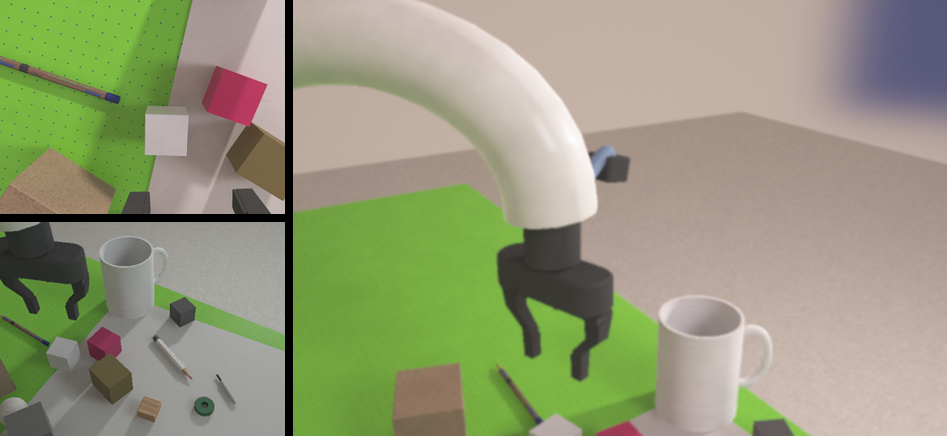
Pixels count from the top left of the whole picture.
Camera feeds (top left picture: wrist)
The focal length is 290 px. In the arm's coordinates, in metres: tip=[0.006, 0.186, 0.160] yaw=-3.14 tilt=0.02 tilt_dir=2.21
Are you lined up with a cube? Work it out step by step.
Cube: pixel (166, 130)
Where the gripper would land: (182, 147)
Gap right in the image ≈ -0.013 m
Gap up in the image ≈ 0.016 m
Image right, in the arm's axes = (cos(yaw), sin(yaw)) = (cos(-3.14), sin(-3.14)) = (-1.000, -0.002)
Image up, in the arm's axes = (-sin(yaw), cos(yaw)) = (0.002, -1.000)
Move = gap right * image right + gap up * image up = -0.013 * (-1.000, -0.002) + 0.016 * (0.002, -1.000) = (0.013, -0.016) m
Target = tip + move = (0.006, 0.186) + (0.013, -0.016) = (0.019, 0.170) m
Length of the move = sqrt(0.013^2 + (-0.016)^2) = 0.021 m
Lined up (within 0.02 m)? 0.021 >= 0.02, so no
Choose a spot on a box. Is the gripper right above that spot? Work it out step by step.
Box: pixel (56, 189)
Where the gripper would land: (182, 147)
Gap right in the image ≈ -0.104 m
Gap up in the image ≈ -0.026 m
Image right, in the arm's axes = (cos(yaw), sin(yaw)) = (cos(-3.14), sin(-3.14)) = (-1.000, -0.002)
Image up, in the arm's axes = (-sin(yaw), cos(yaw)) = (0.002, -1.000)
Move = gap right * image right + gap up * image up = -0.104 * (-1.000, -0.002) + (-0.026) * (0.002, -1.000) = (0.104, 0.026) m
Target = tip + move = (0.006, 0.186) + (0.104, 0.026) = (0.110, 0.212) m
Length of the move = sqrt(0.104^2 + 0.026^2) = 0.107 m
Lined up (within 0.02 m)? 0.107 >= 0.02, so no
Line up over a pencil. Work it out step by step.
Pencil: pixel (53, 78)
Where the gripper would land: (182, 147)
Gap right in the image ≈ -0.114 m
Gap up in the image ≈ 0.060 m
Image right, in the arm's axes = (cos(yaw), sin(yaw)) = (cos(-3.14), sin(-3.14)) = (-1.000, -0.002)
Image up, in the arm's axes = (-sin(yaw), cos(yaw)) = (0.002, -1.000)
Move = gap right * image right + gap up * image up = -0.114 * (-1.000, -0.002) + 0.060 * (0.002, -1.000) = (0.114, -0.060) m
Target = tip + move = (0.006, 0.186) + (0.114, -0.060) = (0.120, 0.126) m
Length of the move = sqrt(0.114^2 + (-0.060)^2) = 0.129 m
Lined up to begin with (within 0.02 m)? 0.129 >= 0.02, so no
